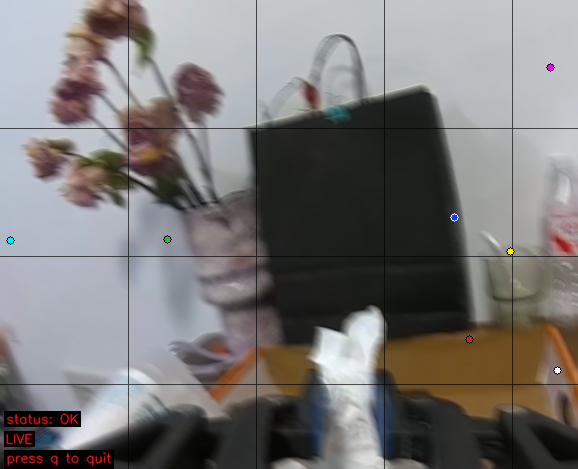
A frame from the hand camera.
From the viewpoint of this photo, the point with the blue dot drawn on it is 45.3 cm away.
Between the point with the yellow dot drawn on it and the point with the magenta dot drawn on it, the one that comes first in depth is the point with the magenta dot drawn on it.
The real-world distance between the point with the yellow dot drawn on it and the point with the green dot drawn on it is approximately 61.0 cm.
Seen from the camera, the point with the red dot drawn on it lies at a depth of 37.2 cm.
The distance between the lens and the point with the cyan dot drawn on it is 116.0 cm.
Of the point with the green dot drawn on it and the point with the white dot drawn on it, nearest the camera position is the point with the white dot drawn on it.
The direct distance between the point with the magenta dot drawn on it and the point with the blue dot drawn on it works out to 24.5 cm.
